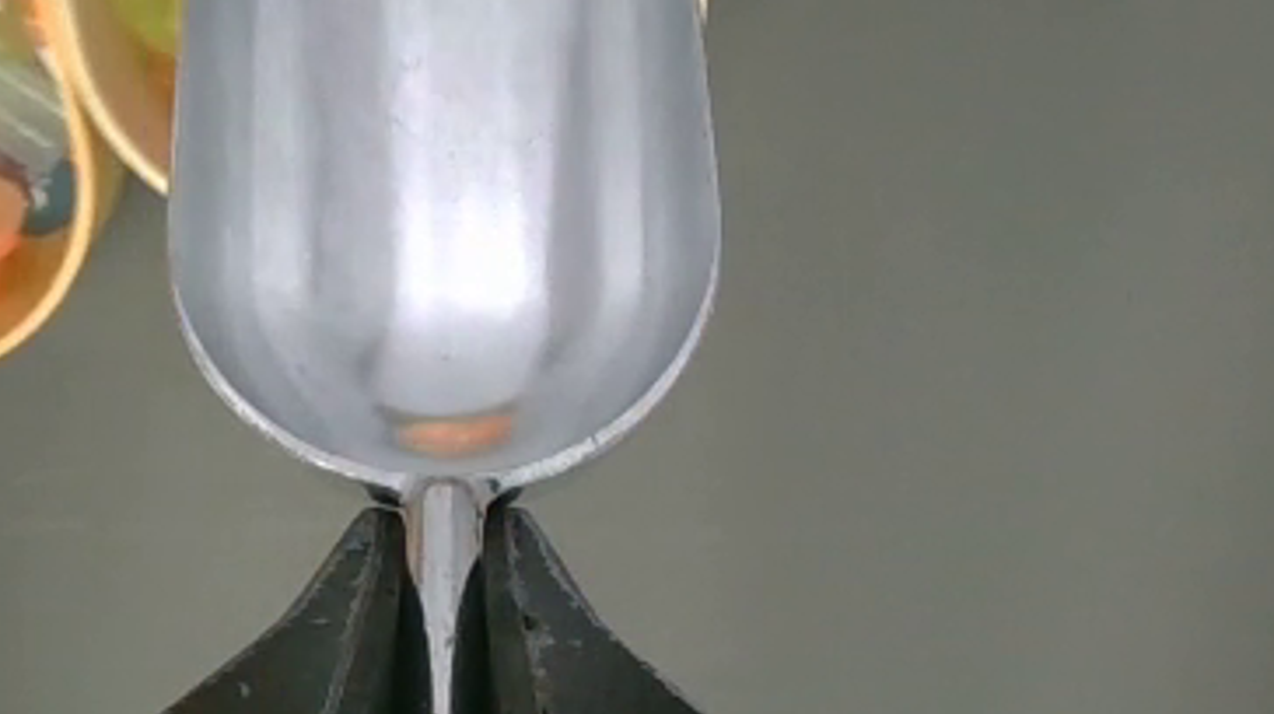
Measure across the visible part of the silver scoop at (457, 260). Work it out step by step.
Real size ≈ 4.5 cm
Edges: (172, 278), (717, 244)
Size in the image = sqrt((717 - 172)^2 + (278 - 244)^2) = 546 px
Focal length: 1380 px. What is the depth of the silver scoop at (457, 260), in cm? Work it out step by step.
Depth = focal length * real size / size in the image = 1380 * 4.5 / 546 = 11.4 cm
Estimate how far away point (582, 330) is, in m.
0.113
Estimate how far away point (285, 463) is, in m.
0.293
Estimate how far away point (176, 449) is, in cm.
29.1
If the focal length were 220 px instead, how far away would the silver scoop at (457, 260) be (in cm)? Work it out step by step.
Depth = focal length * real size / size in the image = 220 * 4.5 / 546 = 1.8 cm
